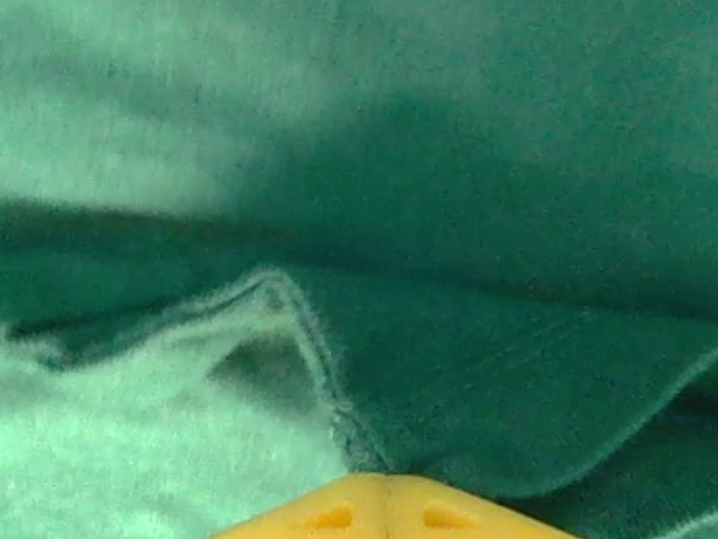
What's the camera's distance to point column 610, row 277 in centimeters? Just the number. 12.3
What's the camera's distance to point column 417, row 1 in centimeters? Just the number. 11.1
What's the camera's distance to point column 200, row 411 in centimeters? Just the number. 14.7
